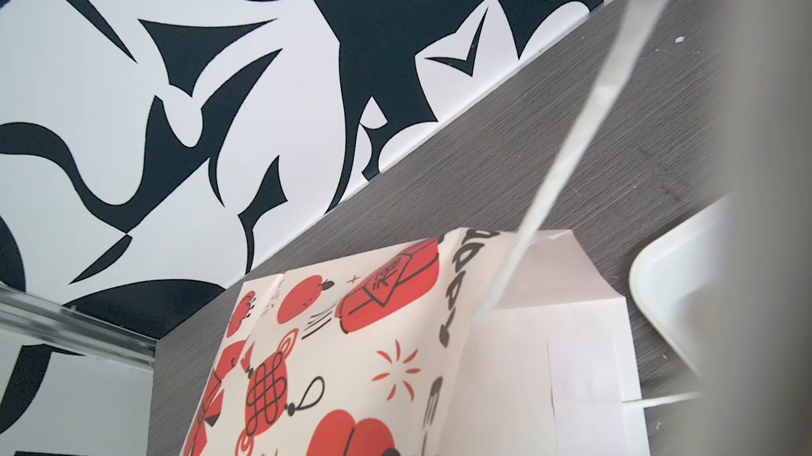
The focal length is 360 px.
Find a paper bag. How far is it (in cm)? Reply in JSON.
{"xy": [304, 408], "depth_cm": 14.6}
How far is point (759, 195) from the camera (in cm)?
25.5
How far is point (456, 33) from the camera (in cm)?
41.4
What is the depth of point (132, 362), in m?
0.535
